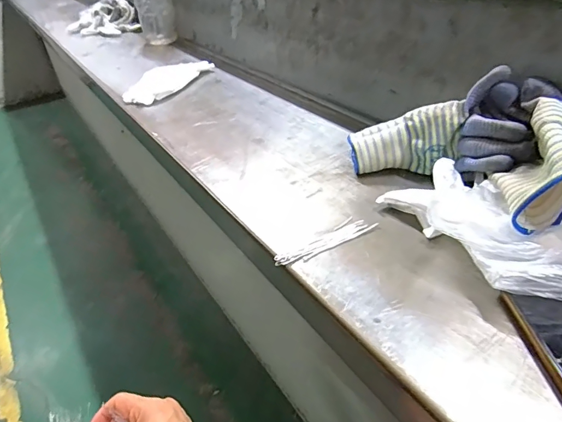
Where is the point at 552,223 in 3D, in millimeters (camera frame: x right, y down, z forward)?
(217, 10, 322)

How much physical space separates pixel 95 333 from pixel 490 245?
1.131 meters

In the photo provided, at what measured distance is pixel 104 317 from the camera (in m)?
1.175

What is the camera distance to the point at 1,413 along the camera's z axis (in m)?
0.927

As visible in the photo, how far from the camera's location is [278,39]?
69.7 centimetres

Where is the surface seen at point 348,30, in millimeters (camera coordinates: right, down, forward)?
(94, -253, 558)

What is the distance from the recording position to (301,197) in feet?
1.468

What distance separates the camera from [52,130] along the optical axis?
7.000ft

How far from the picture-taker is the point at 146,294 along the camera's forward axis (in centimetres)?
121.4

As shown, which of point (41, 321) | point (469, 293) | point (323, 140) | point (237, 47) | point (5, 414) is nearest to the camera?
point (469, 293)

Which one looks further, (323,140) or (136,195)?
(136,195)

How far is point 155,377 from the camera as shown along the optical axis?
101.9 centimetres

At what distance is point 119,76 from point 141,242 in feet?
2.040

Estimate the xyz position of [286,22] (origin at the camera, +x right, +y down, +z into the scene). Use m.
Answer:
(0.009, -0.314, 0.661)

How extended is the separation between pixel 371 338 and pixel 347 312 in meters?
0.029

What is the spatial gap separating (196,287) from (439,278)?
0.968 m

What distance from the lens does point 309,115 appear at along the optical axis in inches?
24.84

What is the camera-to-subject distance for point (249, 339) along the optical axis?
1.045m

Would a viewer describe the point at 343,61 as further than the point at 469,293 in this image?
Yes

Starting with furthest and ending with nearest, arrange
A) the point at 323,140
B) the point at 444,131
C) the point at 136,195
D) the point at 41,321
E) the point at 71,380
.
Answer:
the point at 136,195 → the point at 41,321 → the point at 71,380 → the point at 323,140 → the point at 444,131

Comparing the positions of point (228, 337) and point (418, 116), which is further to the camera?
point (228, 337)

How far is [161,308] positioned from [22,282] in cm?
49.6

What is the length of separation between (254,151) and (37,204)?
4.724 feet
